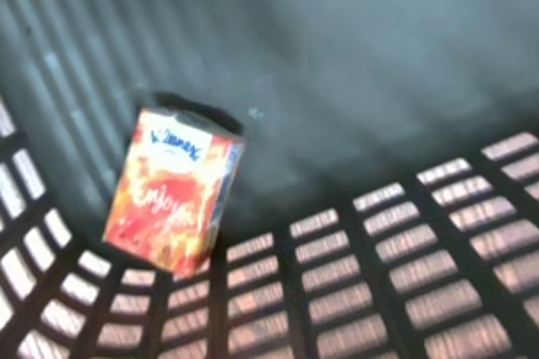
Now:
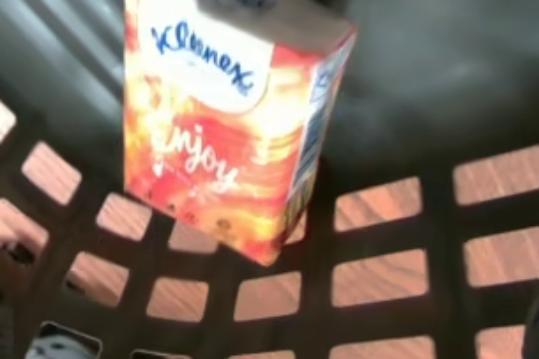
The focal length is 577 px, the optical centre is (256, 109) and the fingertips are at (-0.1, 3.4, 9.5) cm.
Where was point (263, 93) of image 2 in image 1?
[204, 159]
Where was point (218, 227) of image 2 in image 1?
[162, 253]
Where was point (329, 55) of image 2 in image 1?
[236, 143]
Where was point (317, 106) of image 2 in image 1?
[227, 171]
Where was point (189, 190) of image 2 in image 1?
[151, 226]
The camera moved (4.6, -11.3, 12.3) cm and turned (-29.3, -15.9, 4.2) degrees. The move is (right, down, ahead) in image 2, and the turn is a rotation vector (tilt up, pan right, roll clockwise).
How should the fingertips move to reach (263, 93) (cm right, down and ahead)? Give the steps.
Same point in image 1: (204, 159)
Lens distortion: small
Without the rotation = (204, 159) rotated by (29.3, 15.9, -4.2) degrees = (364, -158)
Parallax in y = -158 - 93 = -251 px
Pixels from centre = -158 - 109 = -267 px
Depth = (focal length · move down - pixels from centre · move ahead) / parallax = (577 · (-11.3) - (-267) · 12.3) / (-251) = (-6520.1 - (-3284.1)) / (-251) = -3236 / (-251) = 12.9 cm
Right of the camera = (x - centre x) · depth / focal length = (263 - 256) · 12.9 / 577 = 0.2 cm
Down from the camera = (y - centre y) · depth / focal length = (93 - 109) · 12.9 / 577 = -0.4 cm
From the fingertips = (right, down, depth) - fingertips = (0.2, -0.4, 12.9) - (-0.1, 3.4, 9.5) = (0.3, -3.8, 3.4) cm
Between the fingers? no
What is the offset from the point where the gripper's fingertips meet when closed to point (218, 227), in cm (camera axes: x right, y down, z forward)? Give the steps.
Same point in image 1: (162, 253)
Lens distortion: small
Without the rotation = (162, 253) rotated by (29.3, 15.9, -4.2) degrees = (326, -50)
Parallax in y = -50 - 227 = -277 px
Pixels from centre = -50 - 109 = -159 px
Depth = (focal length · move down - pixels from centre · move ahead) / parallax = (577 · (-11.3) - (-159) · 12.3) / (-277) = (-6520.1 - (-1955.7)) / (-277) = -4564.4 / (-277) = 16.5 cm
Right of the camera = (x - centre x) · depth / focal length = (218 - 256) · 16.5 / 577 = -1.1 cm
Down from the camera = (y - centre y) · depth / focal length = (227 - 109) · 16.5 / 577 = 3.4 cm
From the fingertips = (right, down, depth) - fingertips = (-1.1, 3.4, 16.5) - (-0.1, 3.4, 9.5) = (-1.0, 0.0, 7.0) cm
Between the fingers? no
